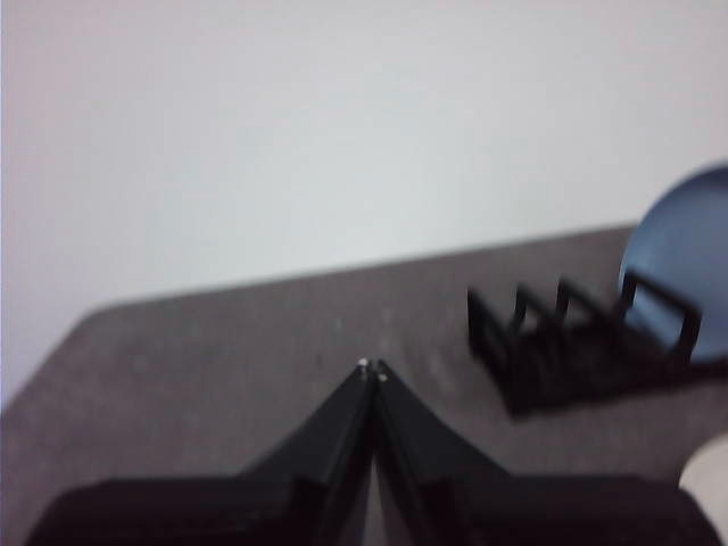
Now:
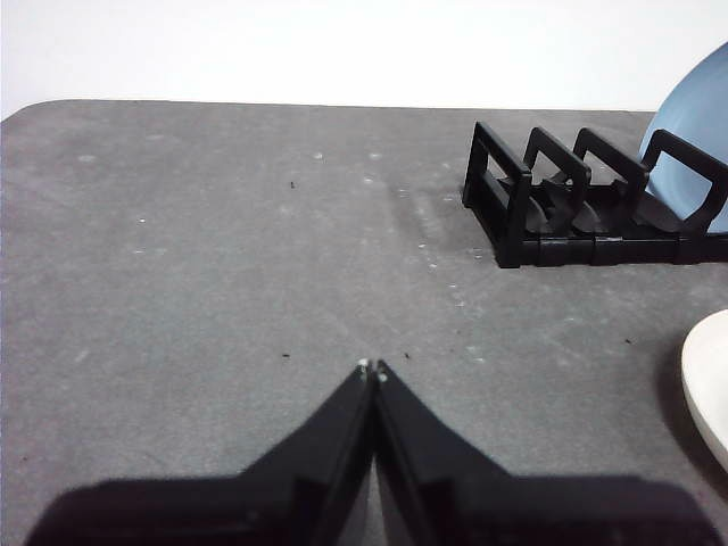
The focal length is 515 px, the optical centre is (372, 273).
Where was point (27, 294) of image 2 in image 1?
hidden
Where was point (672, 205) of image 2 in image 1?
[657, 335]
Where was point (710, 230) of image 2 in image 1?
[693, 357]
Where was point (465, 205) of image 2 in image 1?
[473, 359]
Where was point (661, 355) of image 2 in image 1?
hidden
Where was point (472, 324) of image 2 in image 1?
hidden
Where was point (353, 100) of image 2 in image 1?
[362, 261]
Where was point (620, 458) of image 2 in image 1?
out of view
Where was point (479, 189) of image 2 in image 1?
[482, 343]
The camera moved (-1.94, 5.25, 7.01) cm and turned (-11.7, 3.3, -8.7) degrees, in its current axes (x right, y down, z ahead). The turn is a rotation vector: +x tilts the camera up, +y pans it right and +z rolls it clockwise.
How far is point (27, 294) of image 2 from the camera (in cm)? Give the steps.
In image 1: hidden, so can't triangulate
Depth ≈ 33.0 cm
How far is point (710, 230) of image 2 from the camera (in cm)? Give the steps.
In image 1: (693, 357)
Lens distortion: small
With the camera's turn undone = (693, 357) rotated by (11.7, -3.3, 8.7) degrees = (640, 293)
Disparity in x = 640 - 710 = -70 px
Pixels from centre = 640 - 372 = 268 px
Depth = (focal length × move right - pixels from centre × move ahead) / disparity = (515 × (-1.94) - 268 × 7.01) / (-70) = (-999.1 - 1878.68) / (-70) = -2877.78 / (-70) = 41.1 cm
